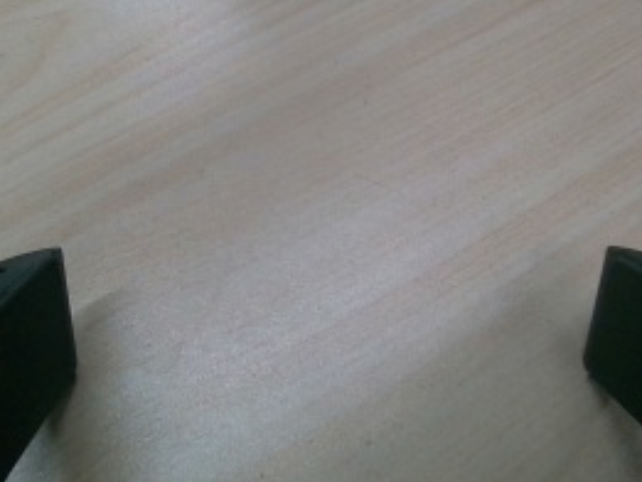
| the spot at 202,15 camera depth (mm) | 134 |
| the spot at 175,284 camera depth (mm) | 103 |
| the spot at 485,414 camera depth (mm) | 98 |
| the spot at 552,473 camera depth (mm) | 95 |
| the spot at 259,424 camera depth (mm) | 93 |
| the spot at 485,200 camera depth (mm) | 116 |
